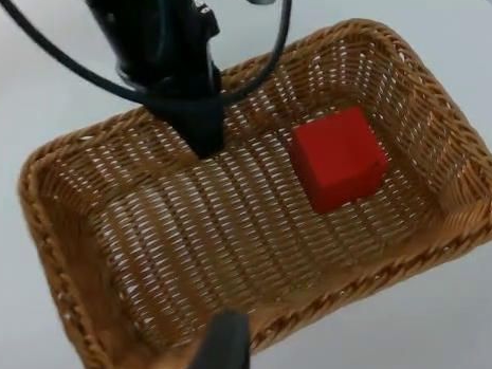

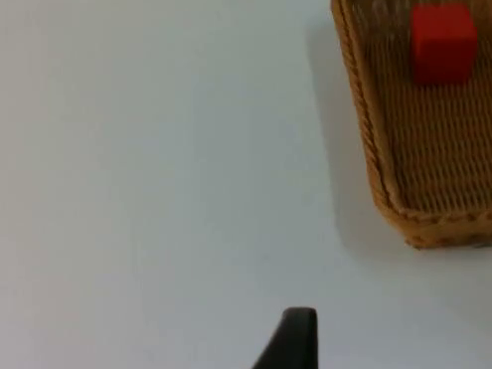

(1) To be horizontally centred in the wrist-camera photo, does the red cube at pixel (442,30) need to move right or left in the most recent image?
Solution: left
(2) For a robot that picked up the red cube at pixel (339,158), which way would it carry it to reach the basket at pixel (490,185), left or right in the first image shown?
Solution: right
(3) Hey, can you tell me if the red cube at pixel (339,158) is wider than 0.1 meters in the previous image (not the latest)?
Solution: no
